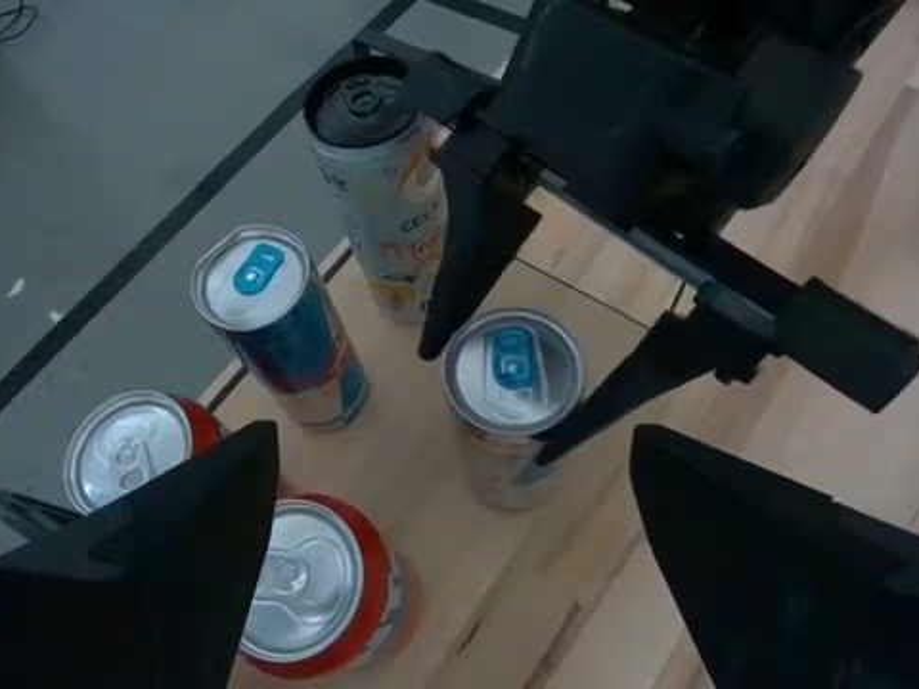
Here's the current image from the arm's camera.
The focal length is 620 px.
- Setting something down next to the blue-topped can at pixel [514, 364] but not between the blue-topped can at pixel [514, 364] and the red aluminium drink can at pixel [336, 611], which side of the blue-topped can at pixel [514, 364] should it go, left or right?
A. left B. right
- B
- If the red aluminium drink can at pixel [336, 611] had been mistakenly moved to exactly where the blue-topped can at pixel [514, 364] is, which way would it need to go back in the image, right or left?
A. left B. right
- A
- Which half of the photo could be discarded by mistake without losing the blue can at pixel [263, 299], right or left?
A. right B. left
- A
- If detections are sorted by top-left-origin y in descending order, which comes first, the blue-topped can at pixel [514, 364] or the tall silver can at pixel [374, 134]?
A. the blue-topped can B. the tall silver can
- A
